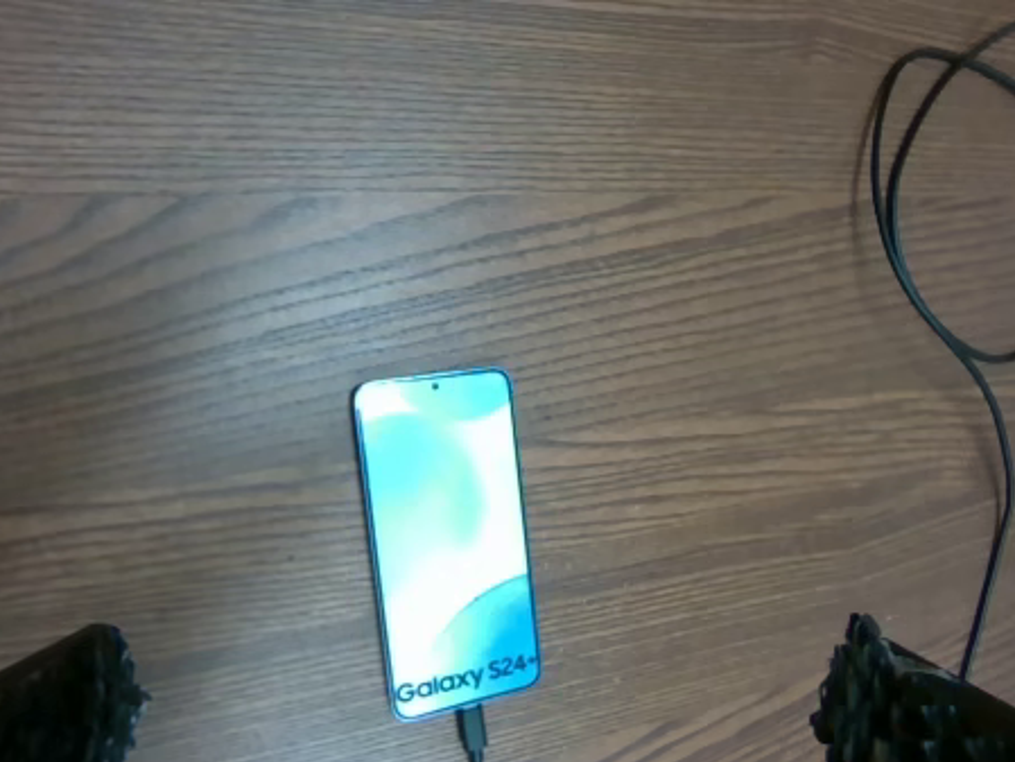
### distance from camera to the phone? Give it in cm. Number only.
33.8

### 20 cm of clearance, enough for the phone?
yes

### Give me the longest visible dimension of the phone. Give it in cm. Number only.
15.7

